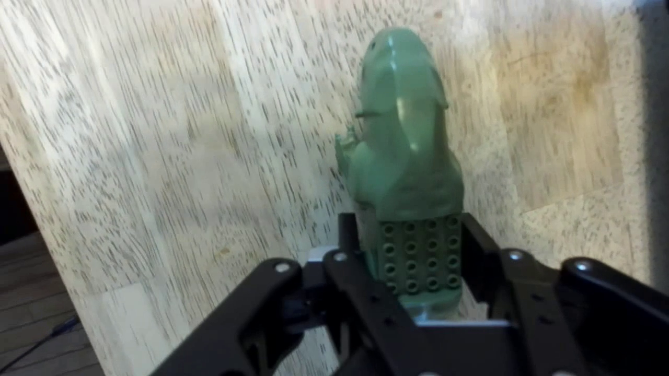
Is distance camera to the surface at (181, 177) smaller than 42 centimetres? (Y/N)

Y

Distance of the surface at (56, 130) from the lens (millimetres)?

~169 millimetres

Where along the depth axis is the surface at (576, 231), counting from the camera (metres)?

~0.217 metres

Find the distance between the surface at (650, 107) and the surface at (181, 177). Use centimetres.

~25.2 centimetres

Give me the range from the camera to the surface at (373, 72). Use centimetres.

~13.5 centimetres

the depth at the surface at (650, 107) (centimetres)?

~21.2 centimetres

